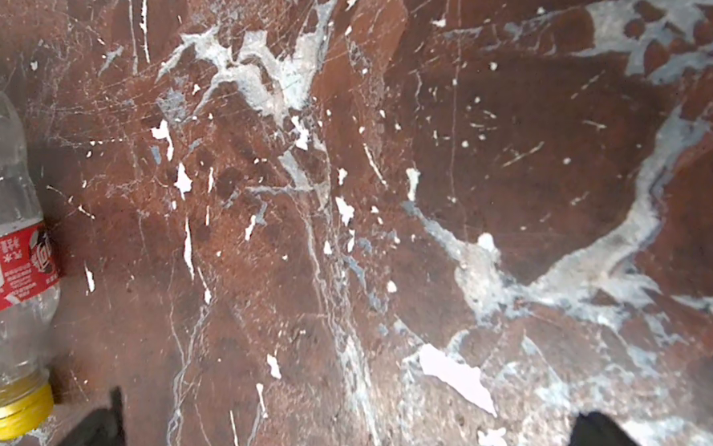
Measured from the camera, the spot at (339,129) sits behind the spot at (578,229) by three centimetres.
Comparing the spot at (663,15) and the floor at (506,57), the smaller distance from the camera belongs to the spot at (663,15).
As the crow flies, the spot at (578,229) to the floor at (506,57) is five centimetres.
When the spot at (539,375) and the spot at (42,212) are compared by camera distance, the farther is the spot at (42,212).
